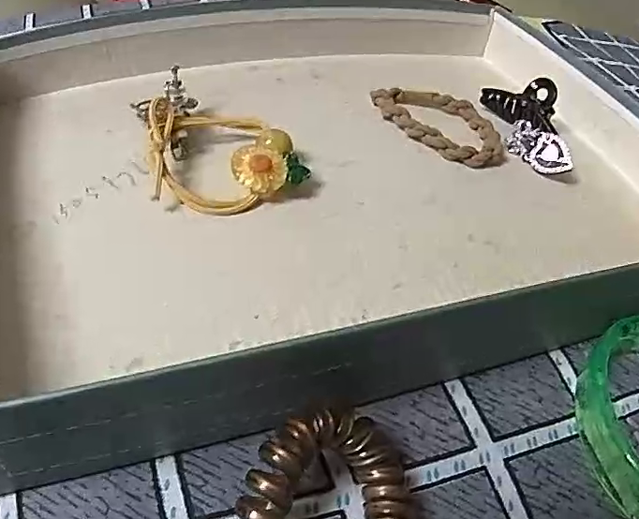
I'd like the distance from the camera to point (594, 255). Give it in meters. Somewhere near 0.202 meters.
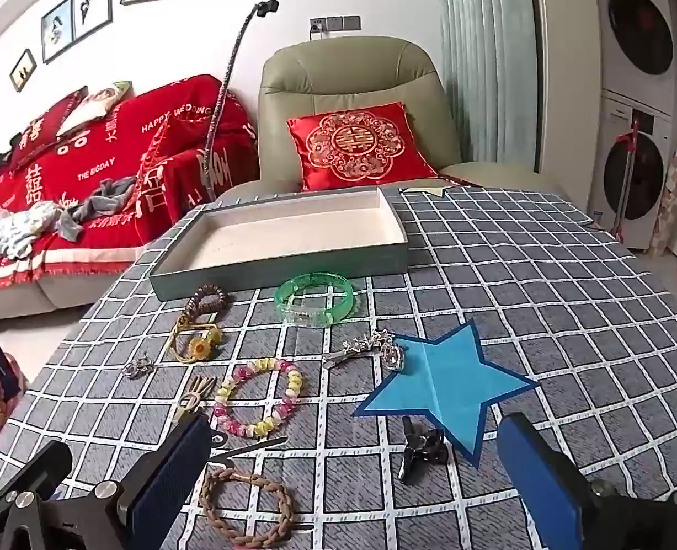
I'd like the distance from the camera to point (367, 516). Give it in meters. Somewhere near 0.147 meters.
